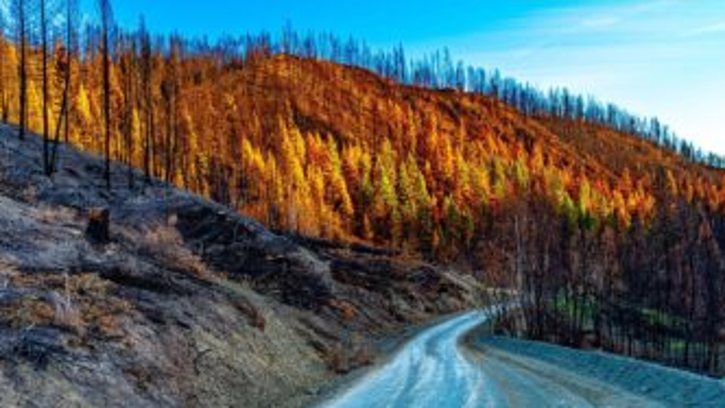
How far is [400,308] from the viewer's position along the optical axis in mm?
50944

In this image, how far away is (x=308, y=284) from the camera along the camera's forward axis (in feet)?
127

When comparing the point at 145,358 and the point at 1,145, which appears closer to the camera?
the point at 145,358

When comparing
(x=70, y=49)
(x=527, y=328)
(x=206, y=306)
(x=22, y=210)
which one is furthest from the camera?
(x=70, y=49)

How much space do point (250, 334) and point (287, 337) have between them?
12.3 ft

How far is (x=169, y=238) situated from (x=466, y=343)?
16.9 metres

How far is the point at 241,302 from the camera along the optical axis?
75.0 ft

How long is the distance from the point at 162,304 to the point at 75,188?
26.5 metres

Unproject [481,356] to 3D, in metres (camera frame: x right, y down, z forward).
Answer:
(5.63, 7.21, 29.29)

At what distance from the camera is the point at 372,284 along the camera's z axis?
53.1 m

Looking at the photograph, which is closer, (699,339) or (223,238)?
(223,238)

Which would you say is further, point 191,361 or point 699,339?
point 699,339

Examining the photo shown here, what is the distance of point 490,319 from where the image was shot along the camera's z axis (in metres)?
49.3

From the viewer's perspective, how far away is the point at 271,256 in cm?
3902

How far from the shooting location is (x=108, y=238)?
909 inches

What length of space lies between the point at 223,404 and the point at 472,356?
16.7m

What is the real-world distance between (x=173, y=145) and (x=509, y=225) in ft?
146

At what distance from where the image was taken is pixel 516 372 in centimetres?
2283

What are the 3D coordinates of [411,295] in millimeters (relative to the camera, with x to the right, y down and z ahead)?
(4410, 8034, 55478)

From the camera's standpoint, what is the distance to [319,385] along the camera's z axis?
68.2ft

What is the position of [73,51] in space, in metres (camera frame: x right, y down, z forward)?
(-22.61, -11.97, 57.14)

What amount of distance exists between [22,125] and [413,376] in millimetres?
41281

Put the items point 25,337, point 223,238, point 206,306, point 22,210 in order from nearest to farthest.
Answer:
point 25,337
point 206,306
point 22,210
point 223,238
